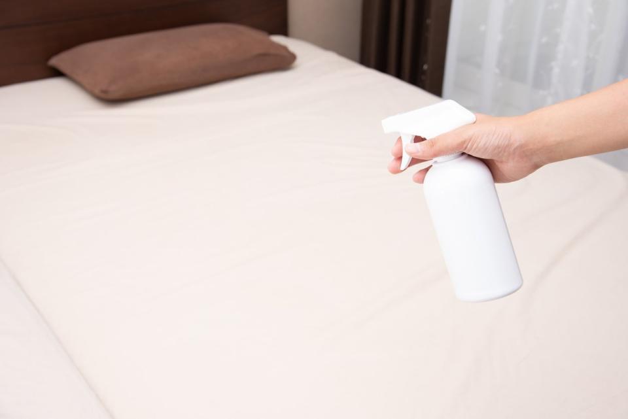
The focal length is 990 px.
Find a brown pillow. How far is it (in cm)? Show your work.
Pixel: (169, 59)
Edges: (50, 65), (287, 49)
Size in the image = √((287 - 50)² + (65 - 49)²) = 238 px
Actual size ≈ 52.3 cm
Depth = focal length × actual size / size in the image = 990 × 52.3 / 238 = 217.6 cm
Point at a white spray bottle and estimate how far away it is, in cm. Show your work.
Pixel: (462, 208)
Edges: (424, 108), (497, 296)
Size in the image = √((497 - 424)² + (296 - 108)²) = 202 px
Actual size ≈ 23.4 cm
Depth = focal length × actual size / size in the image = 990 × 23.4 / 202 = 114.7 cm
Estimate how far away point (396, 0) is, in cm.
275.1
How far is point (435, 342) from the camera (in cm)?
130.9
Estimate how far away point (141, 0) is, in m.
2.428
